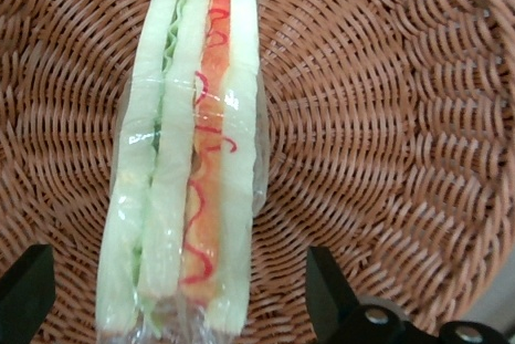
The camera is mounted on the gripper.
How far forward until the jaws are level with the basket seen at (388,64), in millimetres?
approximately 70 mm
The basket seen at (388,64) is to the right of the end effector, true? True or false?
true
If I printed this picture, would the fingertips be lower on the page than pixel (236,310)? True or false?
false
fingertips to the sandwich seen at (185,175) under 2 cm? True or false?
false
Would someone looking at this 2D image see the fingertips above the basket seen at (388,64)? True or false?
false
